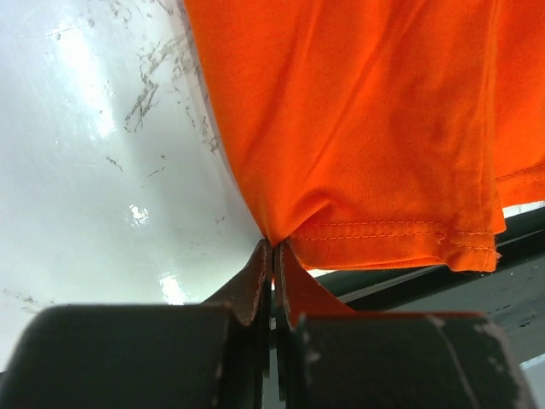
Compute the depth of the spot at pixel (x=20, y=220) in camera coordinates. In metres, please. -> About 0.116 m.
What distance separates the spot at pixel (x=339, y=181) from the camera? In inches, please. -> About 5.4 in from the camera.
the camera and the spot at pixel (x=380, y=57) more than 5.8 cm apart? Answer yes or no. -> yes
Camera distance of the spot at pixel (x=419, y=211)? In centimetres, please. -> Roughly 14.1 cm from the viewpoint.
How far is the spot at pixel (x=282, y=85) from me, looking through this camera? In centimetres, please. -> 11.6 cm from the camera.
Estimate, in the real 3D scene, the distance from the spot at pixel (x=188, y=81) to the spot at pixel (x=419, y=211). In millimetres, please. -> Looks like 104 mm.
